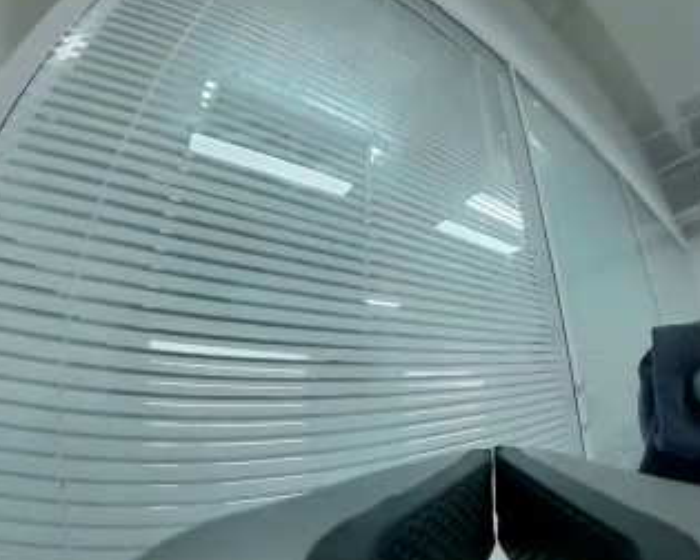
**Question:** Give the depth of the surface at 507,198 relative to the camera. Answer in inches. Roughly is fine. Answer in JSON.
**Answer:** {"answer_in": 30}

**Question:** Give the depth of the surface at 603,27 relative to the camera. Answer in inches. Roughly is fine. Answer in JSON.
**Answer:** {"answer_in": 55}

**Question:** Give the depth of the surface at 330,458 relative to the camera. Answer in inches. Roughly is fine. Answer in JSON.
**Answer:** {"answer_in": 16}

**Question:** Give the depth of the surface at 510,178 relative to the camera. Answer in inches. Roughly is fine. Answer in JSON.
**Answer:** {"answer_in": 31}

